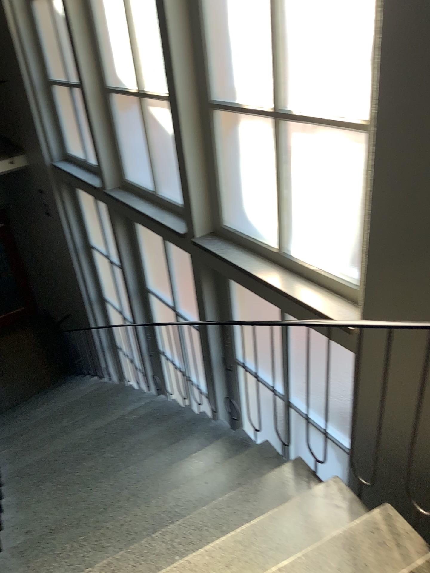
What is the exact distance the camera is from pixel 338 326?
2.44m

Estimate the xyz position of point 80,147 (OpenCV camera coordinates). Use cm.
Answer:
(-133, -135, 469)

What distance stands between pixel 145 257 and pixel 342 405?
2.44m

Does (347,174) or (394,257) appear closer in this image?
(394,257)

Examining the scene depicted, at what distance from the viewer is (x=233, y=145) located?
3027 millimetres

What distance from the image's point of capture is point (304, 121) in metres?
2.38

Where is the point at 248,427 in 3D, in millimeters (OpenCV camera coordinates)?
(218, 952, 3180)

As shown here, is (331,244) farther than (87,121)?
No

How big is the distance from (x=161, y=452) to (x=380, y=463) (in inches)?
61.1

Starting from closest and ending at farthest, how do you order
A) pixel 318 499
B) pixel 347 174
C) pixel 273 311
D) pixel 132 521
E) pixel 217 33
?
1. pixel 318 499
2. pixel 347 174
3. pixel 132 521
4. pixel 217 33
5. pixel 273 311

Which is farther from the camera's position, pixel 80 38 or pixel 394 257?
pixel 80 38

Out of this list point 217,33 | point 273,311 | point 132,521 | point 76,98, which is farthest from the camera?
point 76,98

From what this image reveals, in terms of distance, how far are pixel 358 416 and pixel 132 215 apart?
9.41 ft

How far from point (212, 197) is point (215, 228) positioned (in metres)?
0.22

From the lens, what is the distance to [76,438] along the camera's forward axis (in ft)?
14.5

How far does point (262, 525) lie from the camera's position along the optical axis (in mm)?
2057

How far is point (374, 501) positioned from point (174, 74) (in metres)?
2.69

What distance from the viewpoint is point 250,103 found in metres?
2.71

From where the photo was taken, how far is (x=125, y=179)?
4504 millimetres

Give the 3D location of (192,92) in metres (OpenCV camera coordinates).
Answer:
(-0.15, -1.24, 3.06)

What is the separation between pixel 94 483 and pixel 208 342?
132cm

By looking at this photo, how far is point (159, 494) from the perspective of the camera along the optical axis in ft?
8.87

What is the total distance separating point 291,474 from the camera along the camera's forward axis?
248 cm
